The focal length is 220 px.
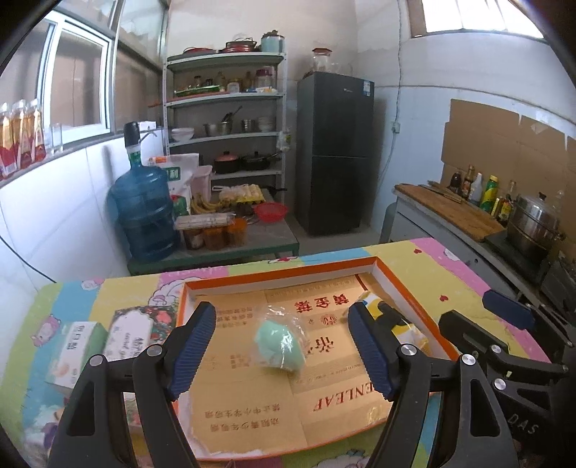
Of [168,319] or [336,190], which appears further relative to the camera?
[336,190]

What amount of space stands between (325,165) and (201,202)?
1.059 m

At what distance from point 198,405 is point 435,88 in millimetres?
1953

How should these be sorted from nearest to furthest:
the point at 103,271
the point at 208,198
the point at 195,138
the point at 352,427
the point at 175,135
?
1. the point at 352,427
2. the point at 103,271
3. the point at 208,198
4. the point at 175,135
5. the point at 195,138

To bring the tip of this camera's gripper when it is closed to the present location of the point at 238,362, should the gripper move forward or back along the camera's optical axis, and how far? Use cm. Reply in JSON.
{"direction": "forward", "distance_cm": 8.5}

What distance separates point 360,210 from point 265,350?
6.769 ft

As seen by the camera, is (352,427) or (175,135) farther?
(175,135)

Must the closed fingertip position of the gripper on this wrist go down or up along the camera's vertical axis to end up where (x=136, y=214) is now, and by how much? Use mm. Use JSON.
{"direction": "up", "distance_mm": 168}

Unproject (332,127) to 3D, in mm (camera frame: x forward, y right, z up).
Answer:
(1583, 391, 957)

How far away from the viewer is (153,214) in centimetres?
79.4

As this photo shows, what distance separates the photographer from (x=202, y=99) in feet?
4.642

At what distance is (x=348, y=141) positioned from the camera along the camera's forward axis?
1.672 m

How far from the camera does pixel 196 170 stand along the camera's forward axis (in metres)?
1.164

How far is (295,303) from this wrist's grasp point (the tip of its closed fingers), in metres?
0.172

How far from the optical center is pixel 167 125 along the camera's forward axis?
4.544ft

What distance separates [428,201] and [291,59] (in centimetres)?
183.9

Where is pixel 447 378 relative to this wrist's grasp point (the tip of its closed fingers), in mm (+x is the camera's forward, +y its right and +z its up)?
(-76, 61, -14)

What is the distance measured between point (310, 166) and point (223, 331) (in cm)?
172.4

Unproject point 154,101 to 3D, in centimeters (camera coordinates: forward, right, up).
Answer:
(147.8, -120.7, 135.4)

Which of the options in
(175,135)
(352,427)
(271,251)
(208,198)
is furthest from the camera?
(175,135)

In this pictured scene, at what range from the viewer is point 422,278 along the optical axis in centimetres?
33.8

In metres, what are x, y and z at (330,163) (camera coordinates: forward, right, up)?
(1.744, 0.390, 0.694)

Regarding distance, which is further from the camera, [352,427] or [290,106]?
[290,106]

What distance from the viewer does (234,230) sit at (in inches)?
36.40

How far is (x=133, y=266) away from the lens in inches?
32.67

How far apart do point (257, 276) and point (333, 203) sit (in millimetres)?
1766

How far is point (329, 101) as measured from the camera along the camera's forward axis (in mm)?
1455
